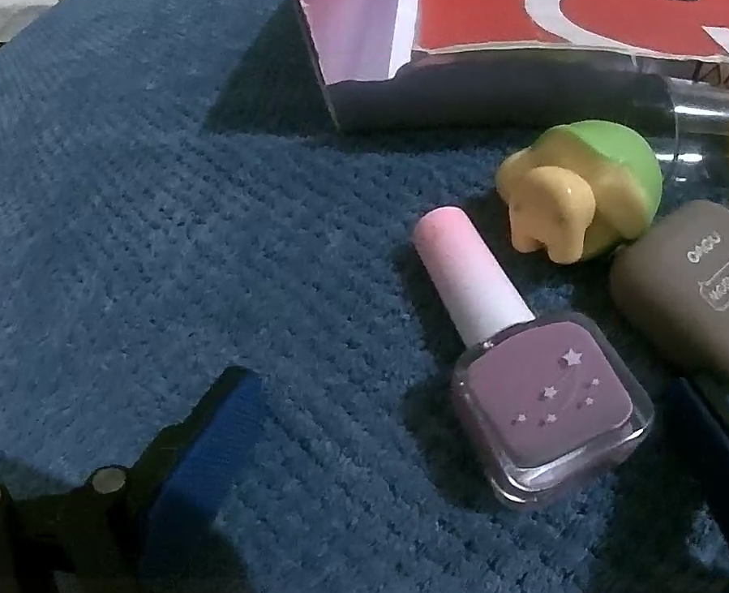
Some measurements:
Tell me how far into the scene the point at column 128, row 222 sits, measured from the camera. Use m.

0.17 metres

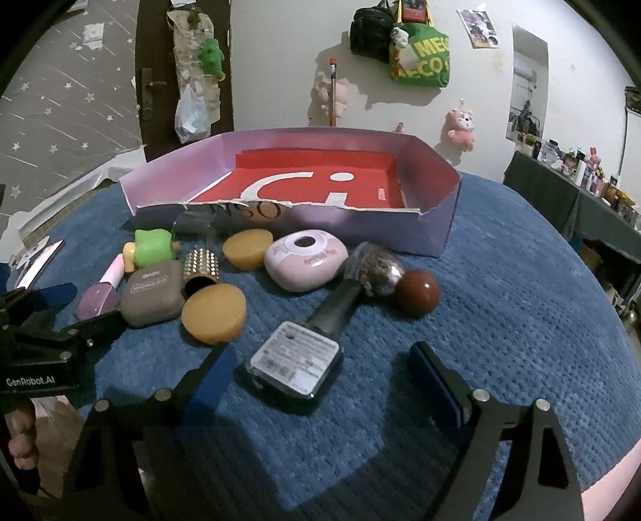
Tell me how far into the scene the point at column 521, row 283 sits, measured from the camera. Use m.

0.16 metres

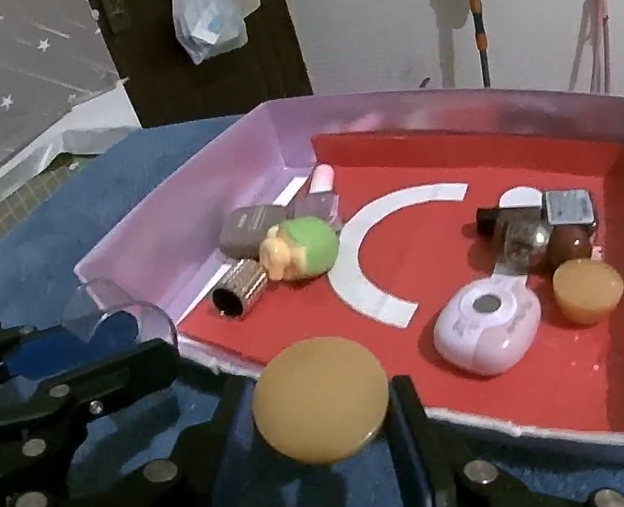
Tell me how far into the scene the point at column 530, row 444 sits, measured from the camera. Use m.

0.14 metres

